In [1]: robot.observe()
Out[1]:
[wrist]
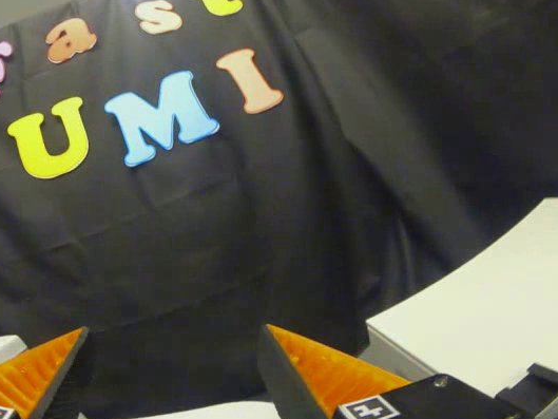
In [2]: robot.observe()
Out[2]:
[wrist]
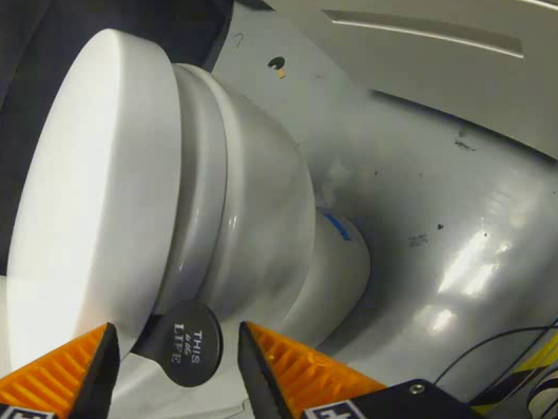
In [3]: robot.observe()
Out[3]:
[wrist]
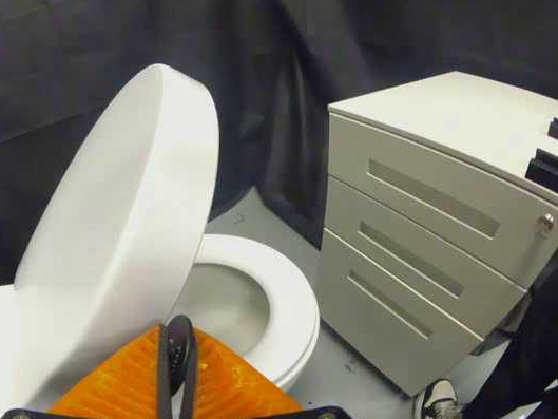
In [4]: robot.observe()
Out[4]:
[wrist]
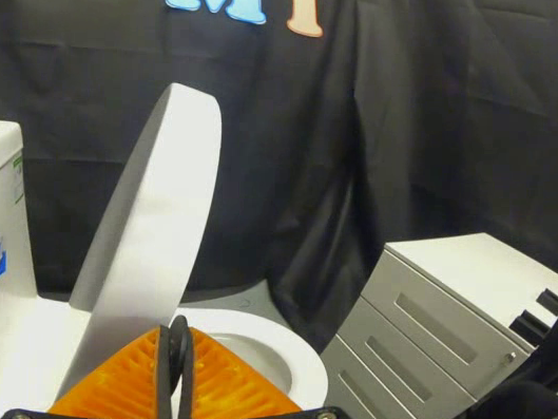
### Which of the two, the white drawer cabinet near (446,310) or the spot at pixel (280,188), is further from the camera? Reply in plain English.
The more distant is the spot at pixel (280,188).

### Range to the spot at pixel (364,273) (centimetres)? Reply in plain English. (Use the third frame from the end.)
Its depth is about 46.6 centimeters.

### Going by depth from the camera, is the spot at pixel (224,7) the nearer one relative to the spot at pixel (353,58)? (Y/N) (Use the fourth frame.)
Y

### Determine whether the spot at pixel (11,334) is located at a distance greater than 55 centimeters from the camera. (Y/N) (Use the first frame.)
Y

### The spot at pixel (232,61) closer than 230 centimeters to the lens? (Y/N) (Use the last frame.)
Y

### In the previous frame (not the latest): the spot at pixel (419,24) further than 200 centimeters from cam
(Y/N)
N

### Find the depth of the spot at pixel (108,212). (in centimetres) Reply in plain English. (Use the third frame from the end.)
13.0 centimeters or so.

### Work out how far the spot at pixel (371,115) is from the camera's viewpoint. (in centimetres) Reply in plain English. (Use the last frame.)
Depth: 117.5 centimeters.

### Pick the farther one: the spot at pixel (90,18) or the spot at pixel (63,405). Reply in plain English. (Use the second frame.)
It's the spot at pixel (90,18).

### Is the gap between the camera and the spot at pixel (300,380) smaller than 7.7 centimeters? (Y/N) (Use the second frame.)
N

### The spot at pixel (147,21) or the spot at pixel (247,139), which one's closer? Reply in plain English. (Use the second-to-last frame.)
The spot at pixel (147,21).

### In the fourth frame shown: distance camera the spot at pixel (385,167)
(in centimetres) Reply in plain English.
I'd say 115.9 centimeters.

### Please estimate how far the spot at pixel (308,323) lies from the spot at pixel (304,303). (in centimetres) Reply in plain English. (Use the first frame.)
8.4 centimeters

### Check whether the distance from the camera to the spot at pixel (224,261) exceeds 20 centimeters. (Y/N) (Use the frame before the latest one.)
Y

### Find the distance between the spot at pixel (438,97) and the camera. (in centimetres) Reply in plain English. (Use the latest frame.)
Somewhere near 105.6 centimeters.

